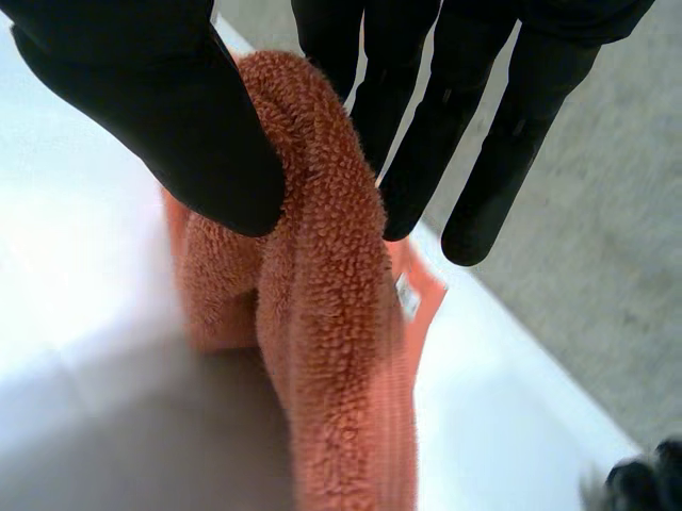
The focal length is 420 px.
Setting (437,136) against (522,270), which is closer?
(437,136)

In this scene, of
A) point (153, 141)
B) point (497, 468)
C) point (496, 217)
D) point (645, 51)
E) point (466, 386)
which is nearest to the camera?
point (153, 141)

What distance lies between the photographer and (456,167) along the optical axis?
2.003ft

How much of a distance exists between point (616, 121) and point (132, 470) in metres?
0.60

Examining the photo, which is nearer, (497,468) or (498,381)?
(497,468)

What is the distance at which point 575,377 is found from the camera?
55.8 centimetres

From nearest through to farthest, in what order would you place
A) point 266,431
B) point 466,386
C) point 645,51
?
1. point 266,431
2. point 466,386
3. point 645,51

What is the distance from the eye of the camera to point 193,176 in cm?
7.8

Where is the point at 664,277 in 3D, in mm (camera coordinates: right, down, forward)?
(393, 30, 500)

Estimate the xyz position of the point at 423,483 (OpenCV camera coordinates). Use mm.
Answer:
(47, 126, 226)

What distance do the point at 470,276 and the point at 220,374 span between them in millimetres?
477

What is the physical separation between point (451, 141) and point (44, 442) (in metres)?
0.17

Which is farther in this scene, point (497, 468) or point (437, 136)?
point (497, 468)

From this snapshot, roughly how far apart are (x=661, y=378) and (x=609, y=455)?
14.6 centimetres

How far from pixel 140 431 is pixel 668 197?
0.59m

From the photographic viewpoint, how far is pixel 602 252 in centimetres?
52.9

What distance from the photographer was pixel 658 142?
49.1 cm

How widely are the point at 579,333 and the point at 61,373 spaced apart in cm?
58.3

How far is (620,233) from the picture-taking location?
51.8cm

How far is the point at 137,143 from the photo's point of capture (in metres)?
0.07

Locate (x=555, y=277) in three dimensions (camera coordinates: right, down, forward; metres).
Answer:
(0.292, 0.034, 0.559)

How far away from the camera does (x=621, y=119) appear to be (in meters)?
0.51

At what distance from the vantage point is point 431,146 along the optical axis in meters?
0.14
